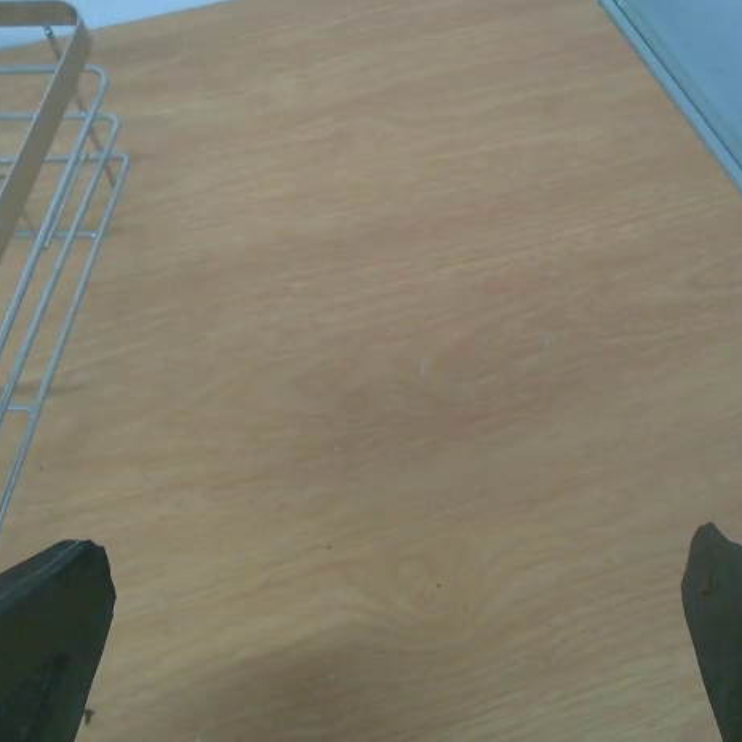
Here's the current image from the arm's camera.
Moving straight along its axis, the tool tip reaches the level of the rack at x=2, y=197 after 0.18 m.
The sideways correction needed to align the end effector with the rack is 0.16 m left.
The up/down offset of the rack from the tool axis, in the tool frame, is 0.02 m up.
